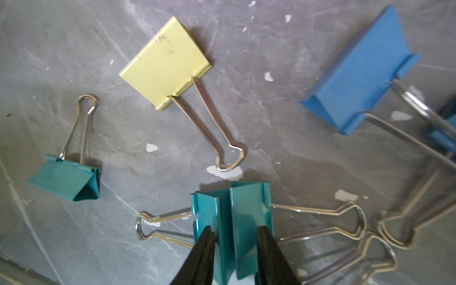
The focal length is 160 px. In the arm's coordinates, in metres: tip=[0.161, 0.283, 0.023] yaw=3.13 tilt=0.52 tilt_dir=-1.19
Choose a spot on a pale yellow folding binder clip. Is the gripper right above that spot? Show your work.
Pale yellow folding binder clip: pixel (170, 63)
Spot straight below the gripper: (233, 234)
Error right in the image ≈ -0.045 m
Error up in the image ≈ 0.100 m
Image right, in the arm's axes = (cos(yaw), sin(yaw)) = (cos(3.13), sin(3.13)) = (-1.000, 0.012)
Image up, in the arm's axes = (-sin(yaw), cos(yaw)) = (-0.012, -1.000)
Move = error right · image right + error up · image up = -0.045 · (-1.000, 0.012) + 0.100 · (-0.012, -1.000) = (0.044, -0.101) m
Target = tip + move = (0.161, 0.283) + (0.044, -0.101) = (0.205, 0.182) m
Length of the move = √(0.044² + (-0.101)²) = 0.110 m
Lined up (within 0.02 m)? 0.110 ≥ 0.02, so no
